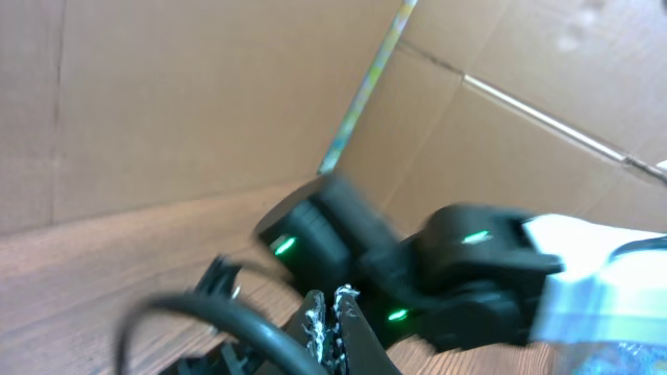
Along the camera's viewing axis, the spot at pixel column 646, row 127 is 25.8 inches out.
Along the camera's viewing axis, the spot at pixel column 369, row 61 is 36.0 inches out.
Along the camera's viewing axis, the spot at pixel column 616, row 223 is 27.9 inches out.
